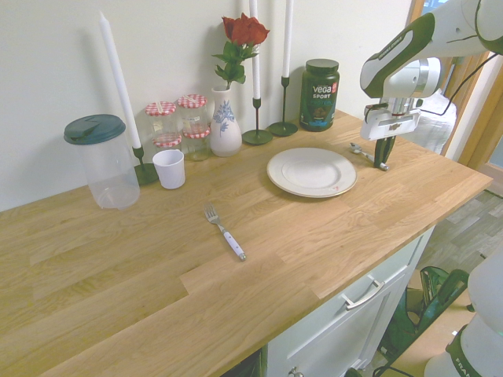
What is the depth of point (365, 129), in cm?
83.3
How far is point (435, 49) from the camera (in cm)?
54.3
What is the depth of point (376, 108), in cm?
82.3
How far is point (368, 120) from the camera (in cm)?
82.2
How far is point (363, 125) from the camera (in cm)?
83.8
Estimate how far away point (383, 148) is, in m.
0.898
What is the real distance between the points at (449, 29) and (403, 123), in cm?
39.4
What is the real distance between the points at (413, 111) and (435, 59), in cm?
18.8
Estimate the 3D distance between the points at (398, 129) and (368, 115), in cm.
12.9
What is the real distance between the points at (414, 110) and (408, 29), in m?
0.337
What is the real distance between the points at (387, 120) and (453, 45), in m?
0.330
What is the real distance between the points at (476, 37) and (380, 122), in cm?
35.4
